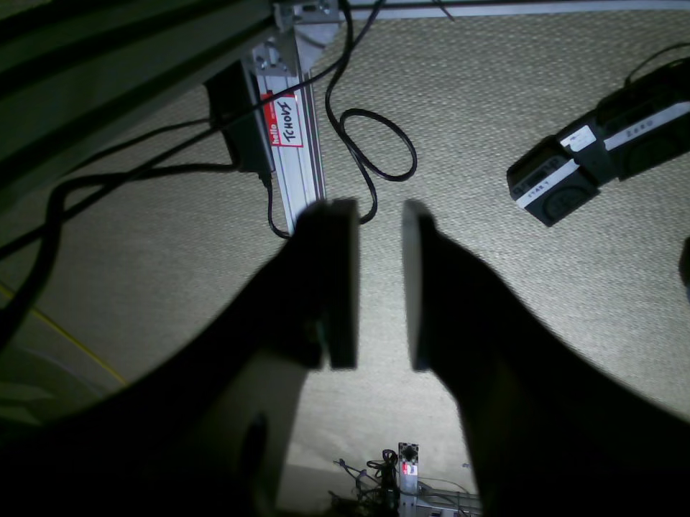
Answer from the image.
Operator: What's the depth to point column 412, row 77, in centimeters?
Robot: Around 57.6cm
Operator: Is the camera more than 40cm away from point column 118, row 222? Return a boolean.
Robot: True
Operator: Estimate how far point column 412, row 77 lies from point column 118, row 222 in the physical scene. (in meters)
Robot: Around 0.741m
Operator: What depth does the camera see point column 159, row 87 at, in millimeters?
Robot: Around 288mm
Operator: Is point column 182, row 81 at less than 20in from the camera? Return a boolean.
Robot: True
